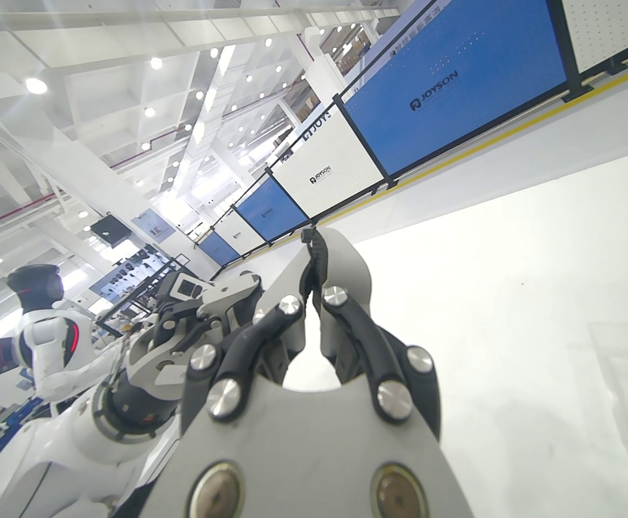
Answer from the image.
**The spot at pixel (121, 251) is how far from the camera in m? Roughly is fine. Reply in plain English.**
Maybe 5.0 m.

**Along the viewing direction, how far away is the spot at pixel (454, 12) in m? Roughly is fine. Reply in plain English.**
About 1.5 m.

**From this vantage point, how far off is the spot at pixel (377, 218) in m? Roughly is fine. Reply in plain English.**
That's 2.2 m.

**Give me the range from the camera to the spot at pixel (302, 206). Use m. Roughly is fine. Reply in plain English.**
Maybe 3.2 m.

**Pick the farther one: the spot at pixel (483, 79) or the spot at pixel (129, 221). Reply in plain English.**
The spot at pixel (129, 221) is the farther one.

